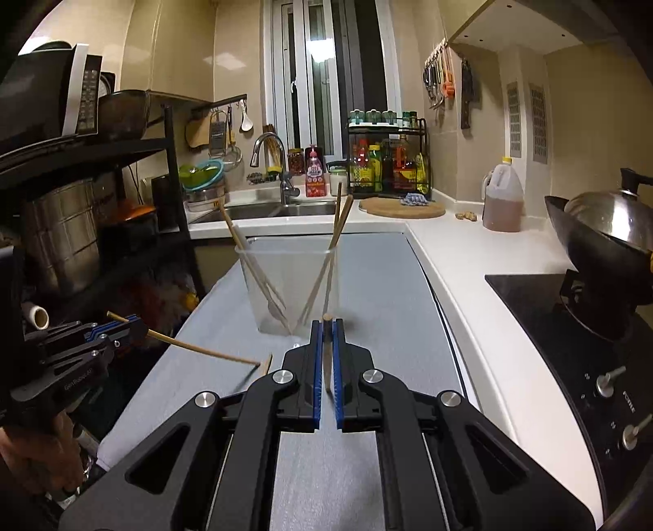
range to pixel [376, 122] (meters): 1.037
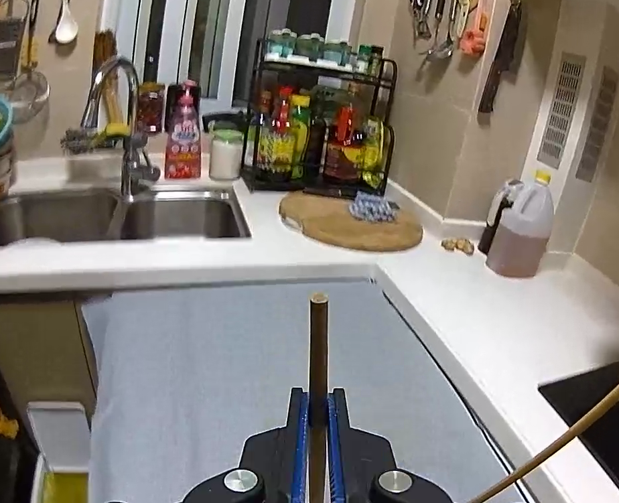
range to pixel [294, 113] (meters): 1.099
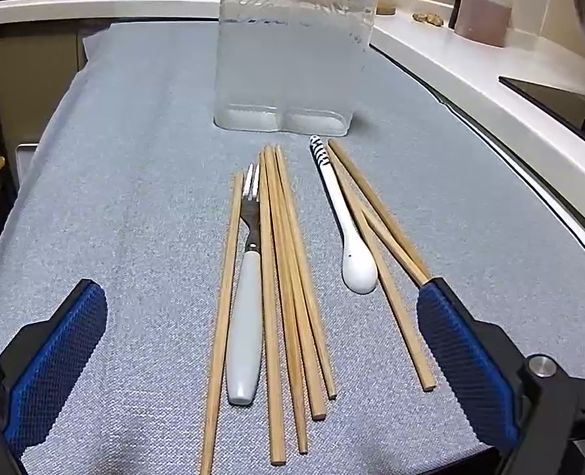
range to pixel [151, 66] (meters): 0.496
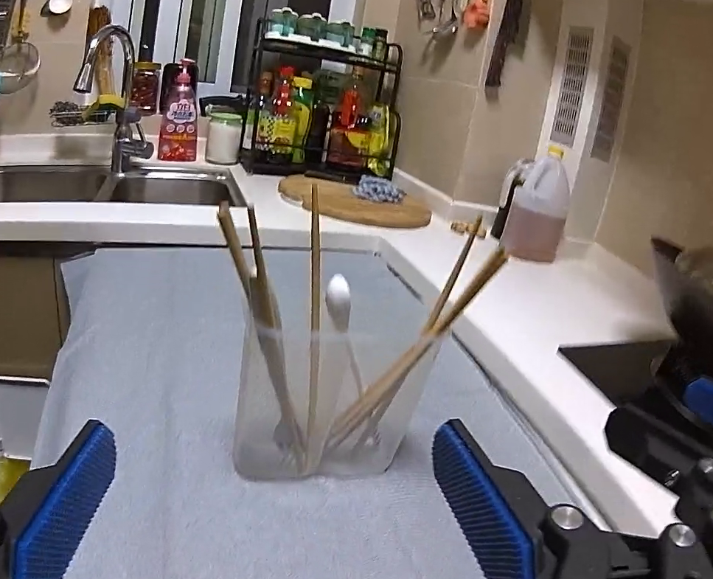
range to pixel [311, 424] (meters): 0.340
